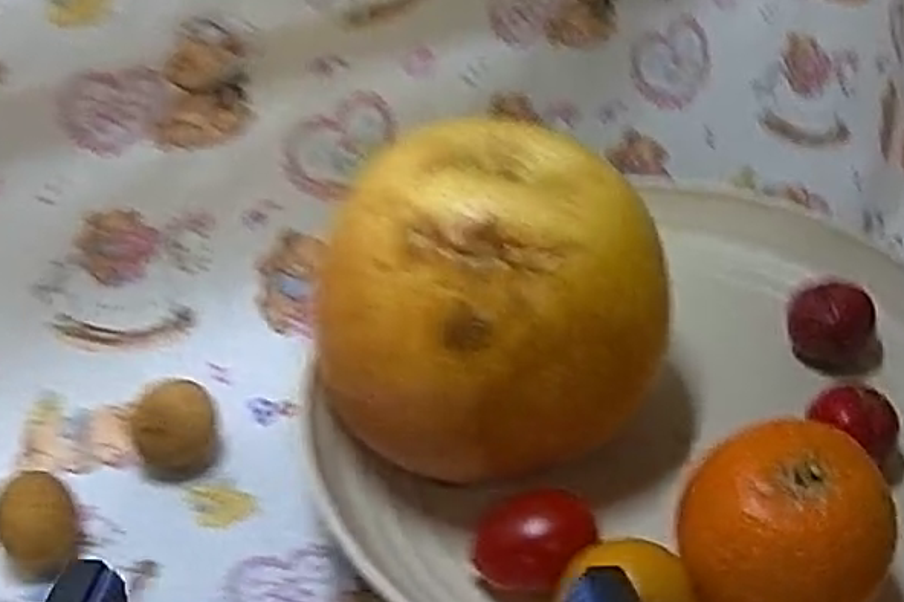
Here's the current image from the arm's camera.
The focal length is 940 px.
Q1. To grasp the large yellow fruit, what opening width is needed (cm)? Write numbers in words.
A1. eight centimetres

Q2. Depth to the large yellow fruit, please. Measure in cm. Write numbers in words.
A2. nineteen centimetres

